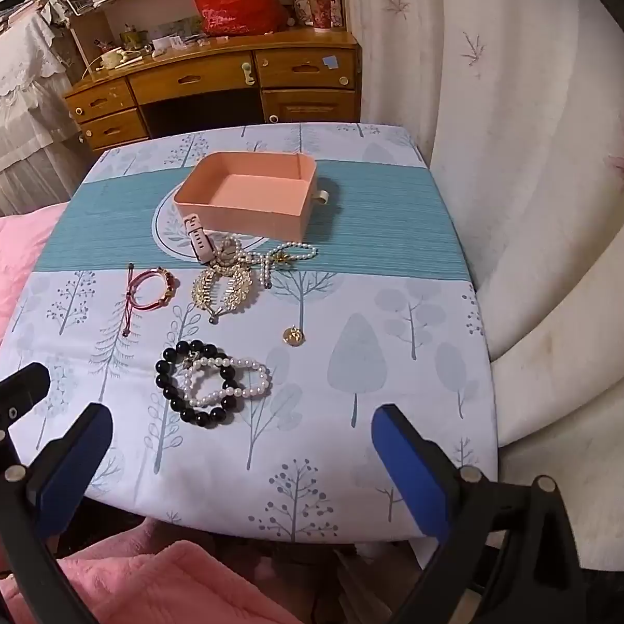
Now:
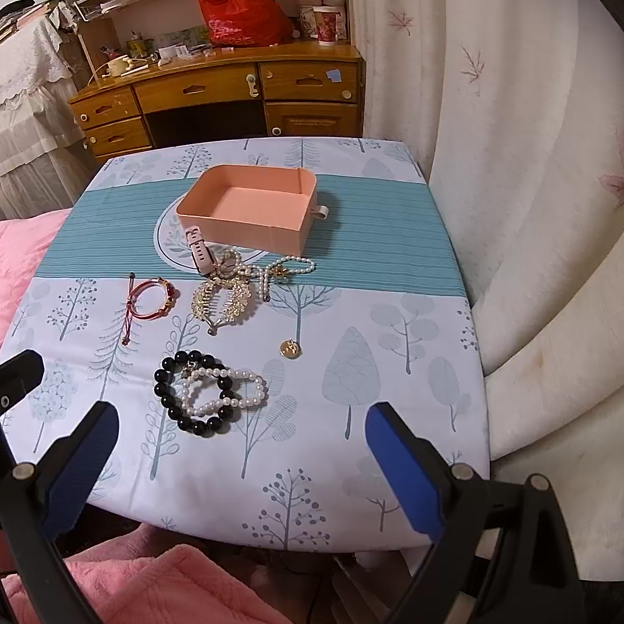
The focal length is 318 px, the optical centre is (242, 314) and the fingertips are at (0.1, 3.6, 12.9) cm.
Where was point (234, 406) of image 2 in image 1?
[237, 396]
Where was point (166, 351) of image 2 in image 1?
[167, 341]
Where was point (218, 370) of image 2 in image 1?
[220, 360]
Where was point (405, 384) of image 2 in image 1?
[411, 370]
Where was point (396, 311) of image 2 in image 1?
[400, 296]
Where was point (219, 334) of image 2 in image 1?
[220, 323]
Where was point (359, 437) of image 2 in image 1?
[366, 433]
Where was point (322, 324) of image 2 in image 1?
[326, 311]
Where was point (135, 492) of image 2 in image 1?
[139, 486]
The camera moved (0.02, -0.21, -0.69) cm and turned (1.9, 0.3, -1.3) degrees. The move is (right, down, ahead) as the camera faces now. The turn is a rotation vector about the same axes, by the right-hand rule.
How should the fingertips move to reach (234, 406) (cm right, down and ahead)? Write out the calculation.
In image 1: (237, 396)
Lens distortion: small
Corrected for the turn = (237, 396) rotated by (-1.9, -0.3, 1.3) degrees = (233, 407)
Shift in x = 233 - 234 = -1 px, too small to triangulate
Estimated depth ≈ 30.7 cm
Right of the camera ≈ -0.8 cm
Down from the camera ≈ 9.2 cm
Offset = (right, down, depth) - fingertips = (-0.8, 9.2, 30.7) - (0.1, 3.6, 12.9) = (-0.9, 5.6, 17.8) cm
Is that point where the fingertips would close? no
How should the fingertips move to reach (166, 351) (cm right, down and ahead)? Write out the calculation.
In image 1: (167, 341)
Lens distortion: small
Corrected for the turn = (167, 341) rotated by (-1.9, -0.3, 1.3) degrees = (164, 350)
Shift in x = 164 - 166 = -2 px, too small to triangulate
Estimated depth ≈ 35.4 cm
Right of the camera ≈ -8.6 cm
Down from the camera ≈ 4.2 cm
Offset = (right, down, depth) - fingertips = (-8.6, 4.2, 35.4) - (0.1, 3.6, 12.9) = (-8.7, 0.6, 22.5) cm
Is that point where the fingertips would close? no
